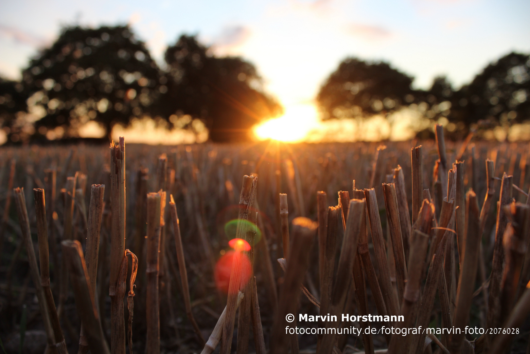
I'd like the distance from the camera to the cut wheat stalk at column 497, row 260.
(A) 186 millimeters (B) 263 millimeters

(B) 263 millimeters

